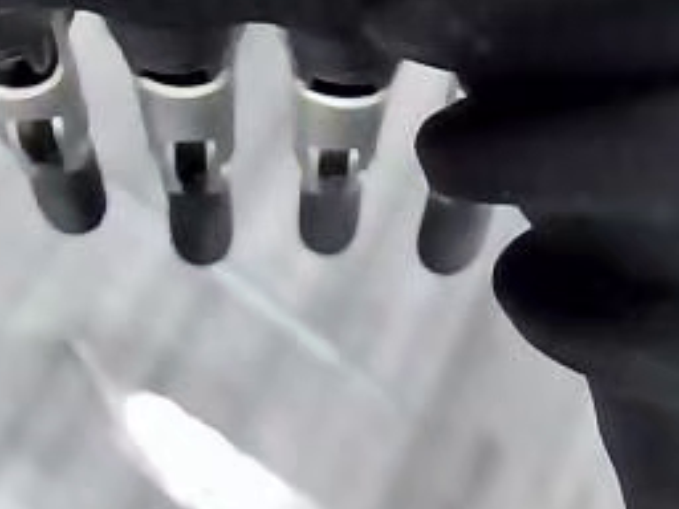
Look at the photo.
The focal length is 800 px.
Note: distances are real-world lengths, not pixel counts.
Determine the distance from the spot at x=67, y=332 to the spot at x=346, y=91.
48.6 cm

Ranking the spot at x=269, y=250 and the spot at x=346, y=91 by distance from the camera, which comes out farther?
the spot at x=269, y=250

What is the direct line distance between the spot at x=157, y=70 and the spot at x=171, y=282?
49.4 cm

I'm trying to figure out if the spot at x=157, y=70 or the spot at x=171, y=282 is closer to the camera. Which?
the spot at x=157, y=70

What's the z-distance of the spot at x=476, y=438 from the camera?
72.8 cm

Which is closer to the camera if you compare the spot at x=67, y=332 and the spot at x=314, y=54?
the spot at x=314, y=54

What's the straight distance from the spot at x=269, y=250 over to the spot at x=476, y=438?
25.7 cm

